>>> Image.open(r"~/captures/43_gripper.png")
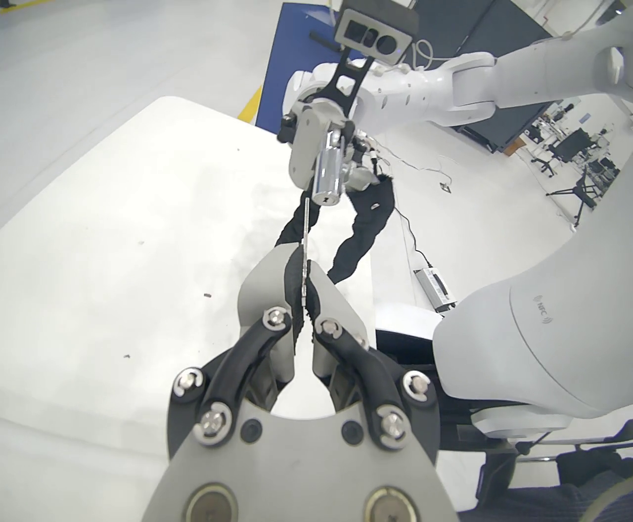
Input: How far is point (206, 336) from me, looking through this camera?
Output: 12.6 inches
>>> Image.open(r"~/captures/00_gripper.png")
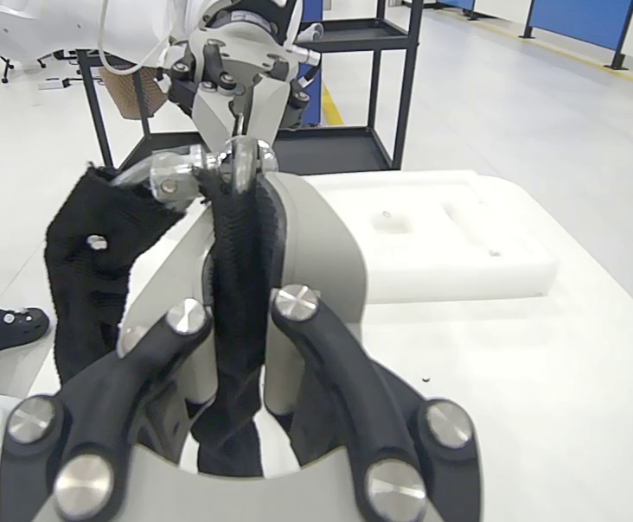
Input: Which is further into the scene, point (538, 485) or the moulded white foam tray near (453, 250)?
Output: The moulded white foam tray near (453, 250)
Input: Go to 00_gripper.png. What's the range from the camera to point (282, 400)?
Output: 3.9 inches
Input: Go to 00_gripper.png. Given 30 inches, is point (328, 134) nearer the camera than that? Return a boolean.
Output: False
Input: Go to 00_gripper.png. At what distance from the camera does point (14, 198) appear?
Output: 59.4 inches
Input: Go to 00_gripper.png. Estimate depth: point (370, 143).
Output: 45.2 inches
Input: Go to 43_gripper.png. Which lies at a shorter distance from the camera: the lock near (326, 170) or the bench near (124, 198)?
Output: The lock
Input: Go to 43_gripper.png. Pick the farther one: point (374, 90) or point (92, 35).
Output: Point (92, 35)
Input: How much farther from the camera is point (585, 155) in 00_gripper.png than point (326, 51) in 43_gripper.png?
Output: 48.6 inches
